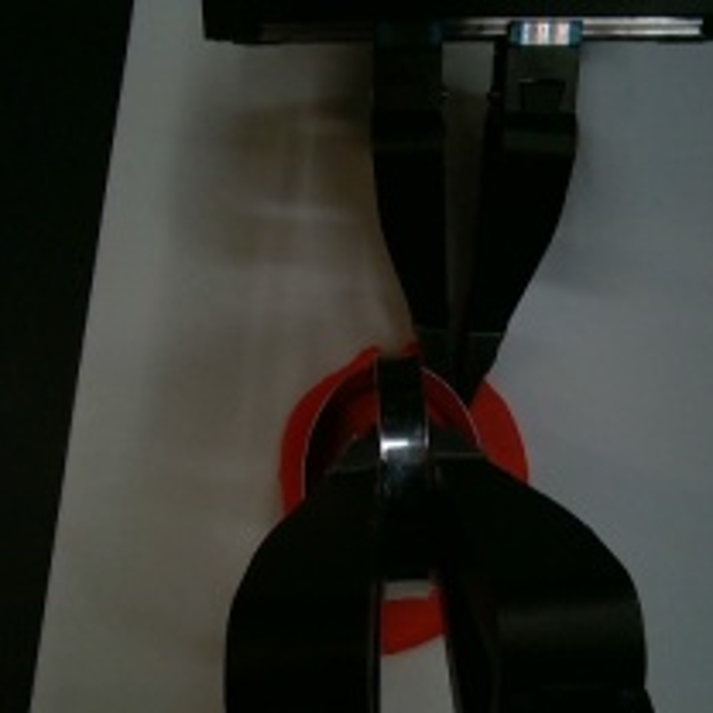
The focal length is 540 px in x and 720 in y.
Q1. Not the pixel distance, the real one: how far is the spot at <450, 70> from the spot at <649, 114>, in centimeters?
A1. About 8.3 centimeters

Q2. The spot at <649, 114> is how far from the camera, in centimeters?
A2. About 21.8 centimeters

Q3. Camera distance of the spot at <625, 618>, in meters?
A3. About 0.068 meters

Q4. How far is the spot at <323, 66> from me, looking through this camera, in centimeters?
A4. About 22.3 centimeters

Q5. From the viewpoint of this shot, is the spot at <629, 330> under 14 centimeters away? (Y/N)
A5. N

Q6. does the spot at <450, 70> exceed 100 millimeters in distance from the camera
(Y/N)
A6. Y

